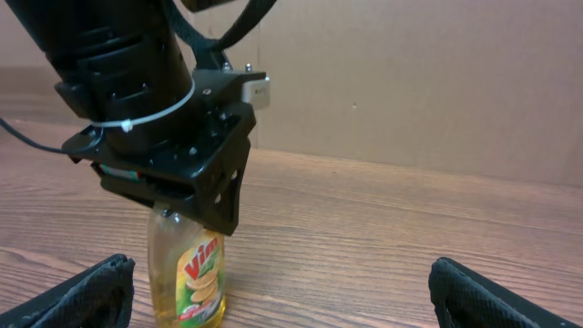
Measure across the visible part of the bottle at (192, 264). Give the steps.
Real size ~ 5.4 cm
Edges: (148, 266), (224, 264)
Size in the image = sqrt((224 - 148)**2 + (266 - 264)**2) = 76 px
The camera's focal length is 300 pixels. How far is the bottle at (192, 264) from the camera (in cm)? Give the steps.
Distance = focal length * real size / size in the image = 300 * 5.4 / 76 = 21.3 cm
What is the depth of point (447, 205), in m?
0.49
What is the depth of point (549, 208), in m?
0.50
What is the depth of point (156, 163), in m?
0.15
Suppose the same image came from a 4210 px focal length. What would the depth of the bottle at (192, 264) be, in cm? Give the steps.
Distance = focal length * real size / size in the image = 4210 * 5.4 / 76 = 299.1 cm
